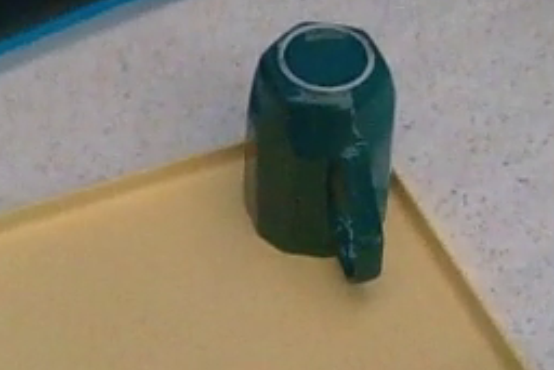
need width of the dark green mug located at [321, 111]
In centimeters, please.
roughly 7.2 cm

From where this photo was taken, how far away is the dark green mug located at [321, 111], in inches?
Its depth is about 15.7 in.

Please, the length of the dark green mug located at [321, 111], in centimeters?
12.4 cm end to end.

